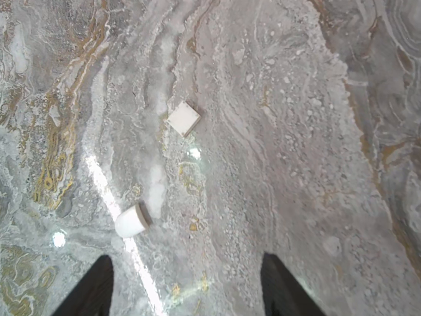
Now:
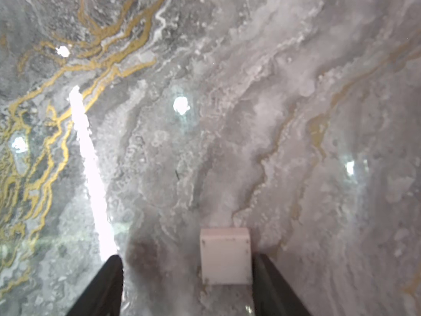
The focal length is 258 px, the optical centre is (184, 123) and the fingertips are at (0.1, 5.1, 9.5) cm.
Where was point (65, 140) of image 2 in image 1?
[76, 100]
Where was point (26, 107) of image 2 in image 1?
[54, 91]
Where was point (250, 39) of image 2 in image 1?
[149, 18]
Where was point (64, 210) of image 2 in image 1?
[83, 136]
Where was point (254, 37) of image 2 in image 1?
[151, 16]
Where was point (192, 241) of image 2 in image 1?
[151, 125]
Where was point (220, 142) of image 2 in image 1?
[149, 70]
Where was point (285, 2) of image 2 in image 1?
out of view
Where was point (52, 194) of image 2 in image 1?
[75, 130]
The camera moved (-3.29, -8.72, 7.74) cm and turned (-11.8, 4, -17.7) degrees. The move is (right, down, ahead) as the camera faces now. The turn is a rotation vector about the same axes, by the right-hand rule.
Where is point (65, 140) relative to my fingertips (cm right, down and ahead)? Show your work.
In image 1: (76, 100)
Lens distortion: small
Without the rotation = (76, 100) rotated by (11.8, -4, 17.7) degrees = (70, 5)
Disparity in y = 5 - 140 = -135 px
Pixels from centre = 5 - 123 = -118 px
Depth = (focal length · move down - pixels from centre · move ahead) / disparity = (258 · (-8.72) - (-118) · 7.74) / (-135) = (-2249.76 - (-913.32)) / (-135) = -1336.44 / (-135) = 9.9 cm
Right of the camera = (x - centre x) · depth / focal length = (65 - 184) · 9.9 / 258 = -4.6 cm
Down from the camera = (y - centre y) · depth / focal length = (140 - 123) · 9.9 / 258 = 0.7 cm
Offset = (right, down, depth) - fingertips = (-4.6, 0.7, 9.9) - (0.1, 5.1, 9.5) = (-4.7, -4.4, 0.4) cm
Would closing now pinch that exact spot? no
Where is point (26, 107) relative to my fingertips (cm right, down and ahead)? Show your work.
In image 1: (54, 91)
Lens distortion: small
Without the rotation = (54, 91) rotated by (11.8, -4, 17.7) degrees = (48, -13)
Disparity in y = -13 - 107 = -120 px
Pixels from centre = -13 - 123 = -136 px
Depth = (focal length · move down - pixels from centre · move ahead) / disparity = (258 · (-8.72) - (-136) · 7.74) / (-120) = (-2249.76 - (-1052.64)) / (-120) = -1197.12 / (-120) = 10.0 cm
Right of the camera = (x - centre x) · depth / focal length = (26 - 184) · 10.0 / 258 = -6.1 cm
Down from the camera = (y - centre y) · depth / focal length = (107 - 123) · 10.0 / 258 = -0.6 cm
Offset = (right, down, depth) - fingertips = (-6.1, -0.6, 10.0) - (0.1, 5.1, 9.5) = (-6.2, -5.7, 0.5) cm
Would closing now pinch that exact spot? no
